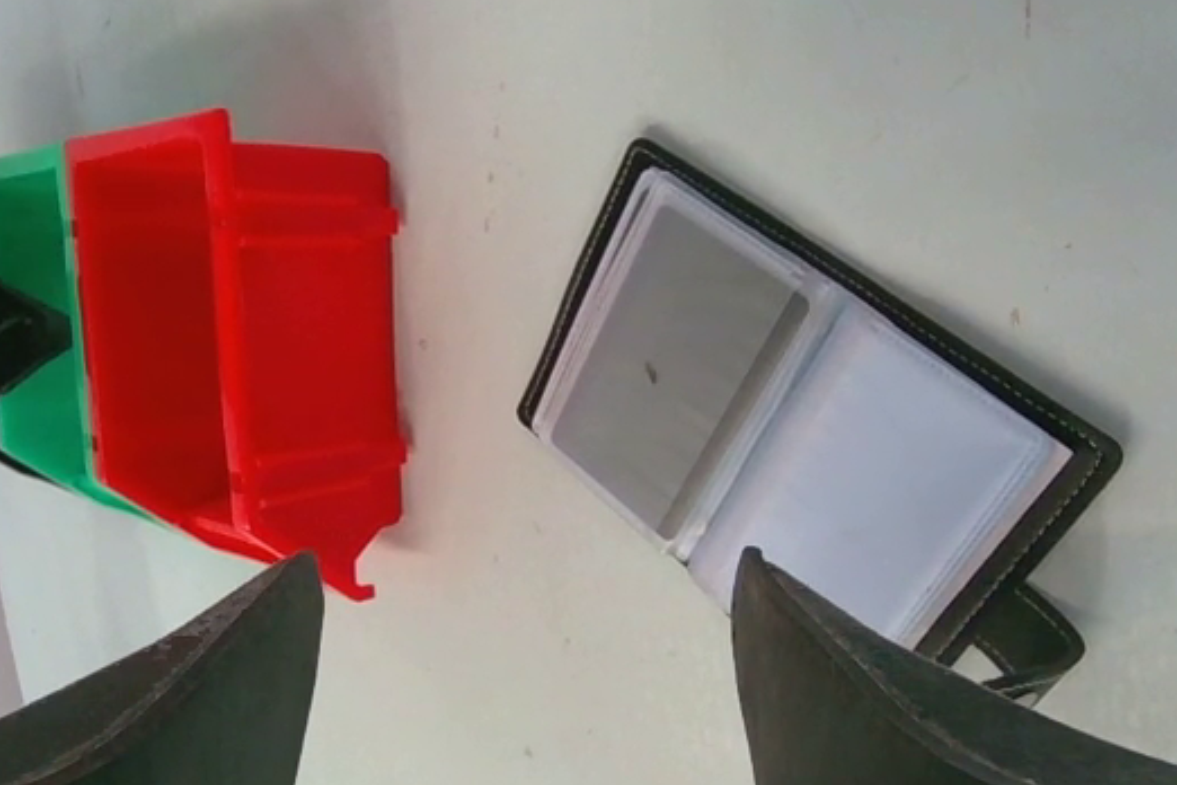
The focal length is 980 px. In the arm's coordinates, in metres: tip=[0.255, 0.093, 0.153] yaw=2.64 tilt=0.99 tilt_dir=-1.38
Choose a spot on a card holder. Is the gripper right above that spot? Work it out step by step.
Card holder: pixel (900, 481)
Going straight down, the gripper lands at: (913, 459)
Offset right in the picture ≈ -0.002 m
Offset up in the picture ≈ -0.006 m
Picture right, in the arm's axes = (cos(yaw), sin(yaw)) = (cos(2.64), sin(2.64)) = (-0.877, 0.481)
Picture up, in the arm's axes = (-sin(yaw), cos(yaw)) = (-0.481, -0.877)
Move = offset right * picture right + offset up * picture up = -0.002 * (-0.877, 0.481) + (-0.006) * (-0.481, -0.877) = (0.005, 0.004) m
New position = tip + move = (0.255, 0.093) + (0.005, 0.004) = (0.260, 0.097) m
Distance to move = sqrt(0.005^2 + 0.004^2) = 0.006 m
Lined up (within 0.02 m)? 0.006 < 0.02, so yes
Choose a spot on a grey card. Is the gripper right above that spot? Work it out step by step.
Grey card: pixel (675, 368)
Going straight down, the gripper lands at: (913, 459)
Offset right in the picture ≈ -0.069 m
Offset up in the picture ≈ 0.019 m
Picture right, in the arm's axes = (cos(yaw), sin(yaw)) = (cos(2.64), sin(2.64)) = (-0.877, 0.481)
Picture up, in the arm's axes = (-sin(yaw), cos(yaw)) = (-0.481, -0.877)
Move = offset right * picture right + offset up * picture up = -0.069 * (-0.877, 0.481) + 0.019 * (-0.481, -0.877) = (0.051, -0.050) m
New position = tip + move = (0.255, 0.093) + (0.051, -0.050) = (0.306, 0.043) m
Distance to move = sqrt(0.051^2 + (-0.050)^2) = 0.071 m
Lined up (within 0.02 m)? 0.071 >= 0.02, so no
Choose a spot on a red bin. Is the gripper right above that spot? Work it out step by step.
Red bin: pixel (246, 334)
Going straight down, the gripper lands at: (913, 459)
Offset right in the picture ≈ -0.200 m
Offset up in the picture ≈ 0.027 m
Picture right, in the arm's axes = (cos(yaw), sin(yaw)) = (cos(2.64), sin(2.64)) = (-0.877, 0.481)
Picture up, in the arm's axes = (-sin(yaw), cos(yaw)) = (-0.481, -0.877)
Move = offset right * picture right + offset up * picture up = -0.200 * (-0.877, 0.481) + 0.027 * (-0.481, -0.877) = (0.162, -0.120) m
New position = tip + move = (0.255, 0.093) + (0.162, -0.120) = (0.417, -0.027) m
Distance to move = sqrt(0.162^2 + (-0.120)^2) = 0.202 m
Lined up (within 0.02 m)? 0.202 >= 0.02, so no
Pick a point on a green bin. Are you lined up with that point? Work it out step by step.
Green bin: pixel (30, 222)
Going straight down, the gripper lands at: (913, 459)
Offset right in the picture ≈ -0.425 m
Offset up in the picture ≈ 0.075 m
Picture right, in the arm's axes = (cos(yaw), sin(yaw)) = (cos(2.64), sin(2.64)) = (-0.877, 0.481)
Picture up, in the arm's axes = (-sin(yaw), cos(yaw)) = (-0.481, -0.877)
Move = offset right * picture right + offset up * picture up = -0.425 * (-0.877, 0.481) + 0.075 * (-0.481, -0.877) = (0.337, -0.270) m
New position = tip + move = (0.255, 0.093) + (0.337, -0.270) = (0.592, -0.177) m
Distance to move = sqrt(0.337^2 + (-0.270)^2) = 0.432 m
Lined up (within 0.02 m)? 0.432 >= 0.02, so no
